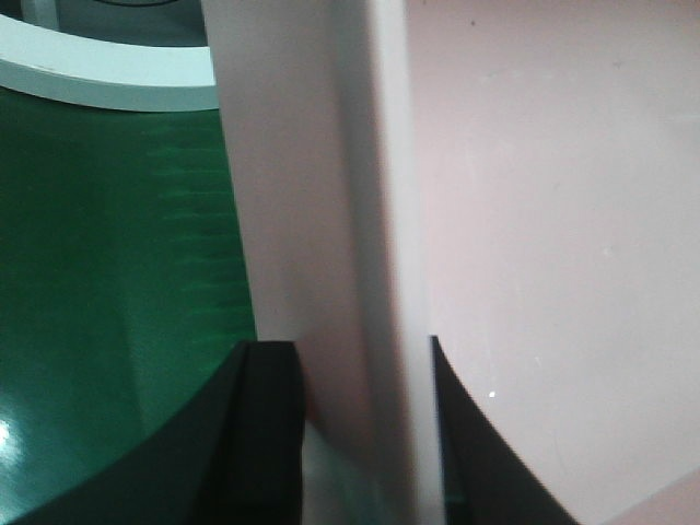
Going straight from the pink wall seen at [329, 219] to the surface at [611, 286] covers 7.1 inches.
The depth of the pink wall seen at [329, 219] is 3.7 inches.
Taking depth into account, the surface at [470, 219] and the surface at [225, 279] are 9.1 inches apart.
